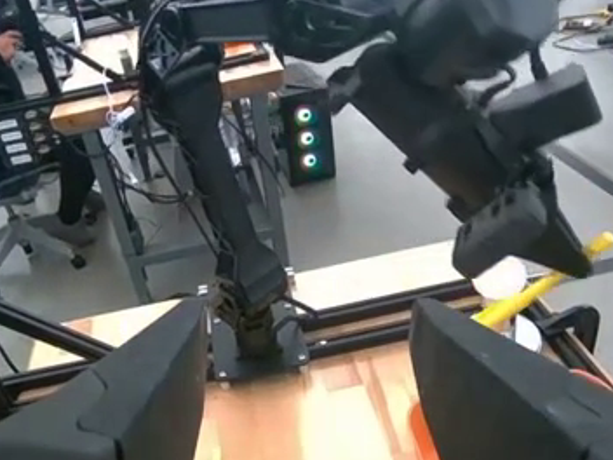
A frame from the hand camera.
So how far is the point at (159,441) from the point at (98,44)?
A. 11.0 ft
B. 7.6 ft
B.
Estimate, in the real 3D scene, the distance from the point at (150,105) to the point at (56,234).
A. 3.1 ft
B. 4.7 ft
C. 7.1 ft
C.
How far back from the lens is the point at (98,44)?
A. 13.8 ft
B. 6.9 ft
B.
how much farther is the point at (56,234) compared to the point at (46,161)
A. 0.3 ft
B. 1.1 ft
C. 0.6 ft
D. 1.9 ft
D.
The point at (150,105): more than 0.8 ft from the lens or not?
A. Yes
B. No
A.
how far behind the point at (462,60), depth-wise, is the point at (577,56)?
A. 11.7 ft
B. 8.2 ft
A.
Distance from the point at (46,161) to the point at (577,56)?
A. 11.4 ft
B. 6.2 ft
A.
